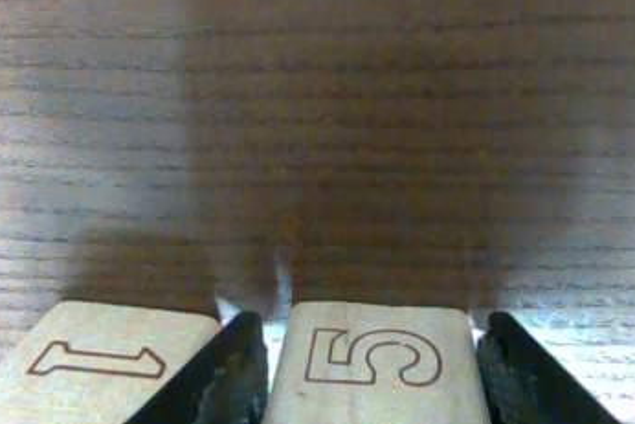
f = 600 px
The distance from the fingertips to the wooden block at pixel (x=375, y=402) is 0.8 inches.
